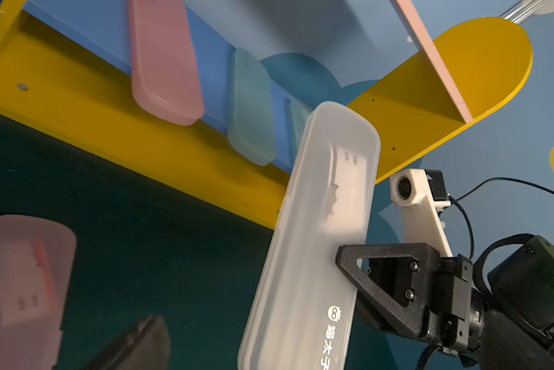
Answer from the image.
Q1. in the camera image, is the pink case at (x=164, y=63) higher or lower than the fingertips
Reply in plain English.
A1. In the camera image, the pink case at (x=164, y=63) appears higher than the fingertips.

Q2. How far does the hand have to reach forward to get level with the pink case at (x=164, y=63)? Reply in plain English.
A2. Looks like 28.3 cm.

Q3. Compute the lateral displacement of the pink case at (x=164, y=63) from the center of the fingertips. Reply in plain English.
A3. Close to 17.4 cm left.

